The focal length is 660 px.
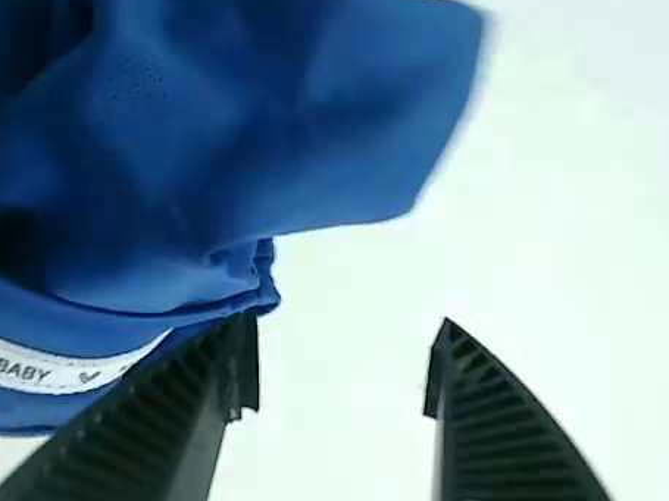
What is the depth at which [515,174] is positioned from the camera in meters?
0.26

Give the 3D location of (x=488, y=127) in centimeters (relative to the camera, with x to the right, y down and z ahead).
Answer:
(5.8, -4.7, 25.5)

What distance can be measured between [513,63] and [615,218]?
3.13 inches

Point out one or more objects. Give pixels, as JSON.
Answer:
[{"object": "blue shirt", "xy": [134, 127]}]

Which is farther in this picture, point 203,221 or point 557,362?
point 557,362

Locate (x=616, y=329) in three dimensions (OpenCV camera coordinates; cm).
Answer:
(12.0, 3.4, 29.2)

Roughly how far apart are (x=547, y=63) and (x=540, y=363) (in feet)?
0.40

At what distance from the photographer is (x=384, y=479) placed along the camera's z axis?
268 mm

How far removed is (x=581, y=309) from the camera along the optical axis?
0.28 meters

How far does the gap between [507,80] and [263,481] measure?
0.581 feet

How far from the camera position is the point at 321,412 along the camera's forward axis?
253mm

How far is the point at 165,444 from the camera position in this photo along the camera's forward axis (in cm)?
9.8

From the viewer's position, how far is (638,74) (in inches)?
10.69

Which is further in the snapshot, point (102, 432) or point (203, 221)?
point (203, 221)

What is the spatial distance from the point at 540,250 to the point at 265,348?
0.386 feet

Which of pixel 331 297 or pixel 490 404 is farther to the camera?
pixel 331 297

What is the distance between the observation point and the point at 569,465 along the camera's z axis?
92mm

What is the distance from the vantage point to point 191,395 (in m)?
0.11
